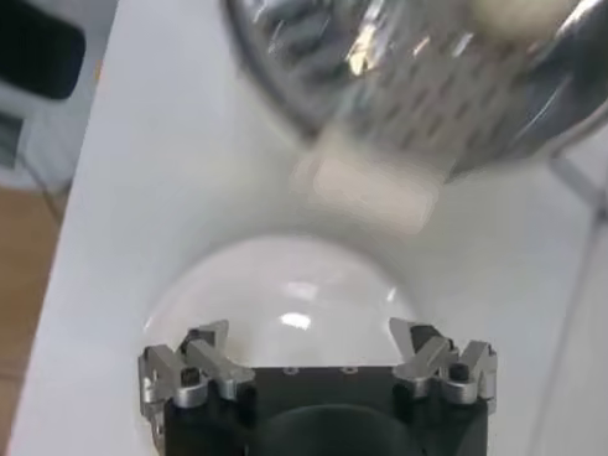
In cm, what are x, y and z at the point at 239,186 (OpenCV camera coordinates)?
(-7.0, -4.4, 43.9)

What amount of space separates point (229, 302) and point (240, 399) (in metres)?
0.29

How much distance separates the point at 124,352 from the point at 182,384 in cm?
32.3

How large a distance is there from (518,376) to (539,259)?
0.15m

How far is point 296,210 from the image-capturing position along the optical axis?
0.45m

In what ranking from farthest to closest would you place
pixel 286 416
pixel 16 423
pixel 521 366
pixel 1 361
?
pixel 1 361 > pixel 521 366 > pixel 16 423 > pixel 286 416

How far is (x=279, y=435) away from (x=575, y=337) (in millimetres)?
517

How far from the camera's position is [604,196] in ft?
1.68

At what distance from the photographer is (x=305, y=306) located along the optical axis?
1.467ft

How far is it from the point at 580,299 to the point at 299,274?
356 mm

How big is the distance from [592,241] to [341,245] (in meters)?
0.32

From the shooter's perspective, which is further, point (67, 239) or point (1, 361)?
point (1, 361)

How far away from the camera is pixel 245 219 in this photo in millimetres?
441

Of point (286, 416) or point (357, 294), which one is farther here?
point (357, 294)

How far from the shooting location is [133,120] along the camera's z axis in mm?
418

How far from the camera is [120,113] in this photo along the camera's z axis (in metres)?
0.42

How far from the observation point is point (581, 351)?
1.664 feet

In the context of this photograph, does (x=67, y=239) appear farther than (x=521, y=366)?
No

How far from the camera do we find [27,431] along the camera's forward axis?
16.12 inches

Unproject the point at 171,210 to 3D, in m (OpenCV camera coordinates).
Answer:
(-0.140, -0.019, 0.427)

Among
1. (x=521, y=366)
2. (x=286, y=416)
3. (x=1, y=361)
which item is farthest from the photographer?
(x=1, y=361)

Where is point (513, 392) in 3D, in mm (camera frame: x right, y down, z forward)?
(260, 204, 507)

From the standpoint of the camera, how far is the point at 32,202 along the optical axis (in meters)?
1.11
